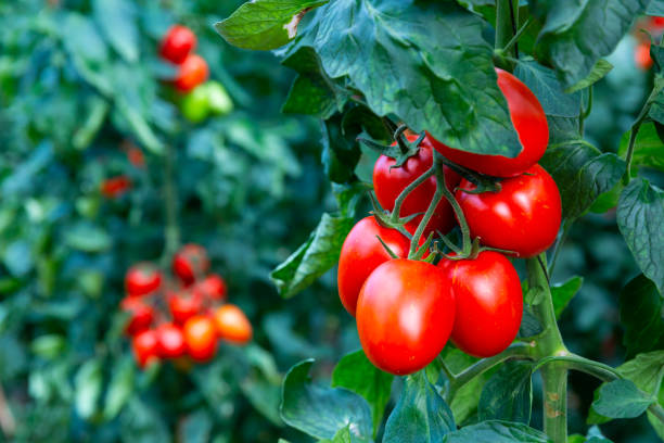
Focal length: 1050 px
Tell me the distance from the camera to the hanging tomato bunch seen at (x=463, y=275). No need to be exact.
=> 23in
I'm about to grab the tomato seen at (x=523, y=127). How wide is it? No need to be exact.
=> 2in
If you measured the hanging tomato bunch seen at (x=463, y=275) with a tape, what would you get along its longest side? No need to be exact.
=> 7in
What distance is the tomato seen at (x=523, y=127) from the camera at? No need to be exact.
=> 22in
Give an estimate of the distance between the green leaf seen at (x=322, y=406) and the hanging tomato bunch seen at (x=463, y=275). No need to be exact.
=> 7in
